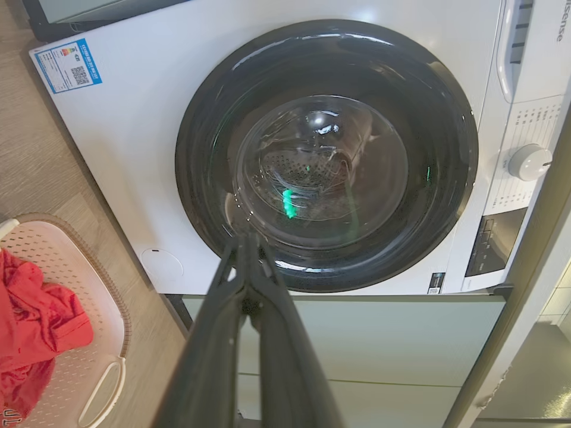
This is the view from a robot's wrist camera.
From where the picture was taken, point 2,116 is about 0.41 meters away.
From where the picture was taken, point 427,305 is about 0.69 meters away.
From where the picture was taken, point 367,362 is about 0.87 meters away.
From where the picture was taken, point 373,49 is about 0.36 meters away.
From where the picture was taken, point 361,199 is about 0.54 meters away.
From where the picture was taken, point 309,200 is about 0.56 meters away.
